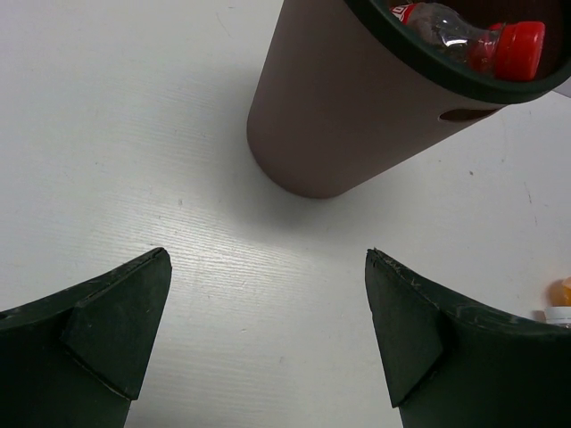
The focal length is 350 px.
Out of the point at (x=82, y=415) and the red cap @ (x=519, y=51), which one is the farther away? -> the red cap @ (x=519, y=51)
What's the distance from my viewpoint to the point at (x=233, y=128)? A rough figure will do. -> 40 centimetres
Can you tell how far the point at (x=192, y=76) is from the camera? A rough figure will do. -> 40 centimetres
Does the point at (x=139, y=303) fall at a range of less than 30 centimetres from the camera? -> yes
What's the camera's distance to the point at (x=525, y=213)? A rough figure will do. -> 51 centimetres
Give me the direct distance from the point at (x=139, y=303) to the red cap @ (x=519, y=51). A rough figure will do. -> 22 centimetres
